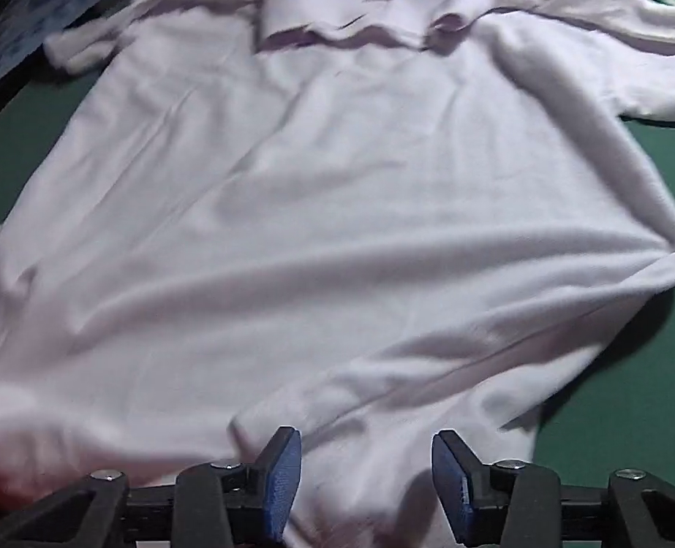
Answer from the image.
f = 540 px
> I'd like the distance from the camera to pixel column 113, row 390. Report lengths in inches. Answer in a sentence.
It's 9.3 in away.
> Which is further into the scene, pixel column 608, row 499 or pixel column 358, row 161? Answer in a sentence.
Pixel column 358, row 161 is further.
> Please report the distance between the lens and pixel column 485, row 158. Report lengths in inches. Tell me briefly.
Close to 11.8 in.
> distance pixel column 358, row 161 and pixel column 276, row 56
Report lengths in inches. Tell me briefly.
About 5.8 in apart.
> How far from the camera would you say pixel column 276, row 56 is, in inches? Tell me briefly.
Maybe 15.7 in.
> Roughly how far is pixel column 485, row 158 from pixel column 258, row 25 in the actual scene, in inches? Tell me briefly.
Looks like 10.1 in.
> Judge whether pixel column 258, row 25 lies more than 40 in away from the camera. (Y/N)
N
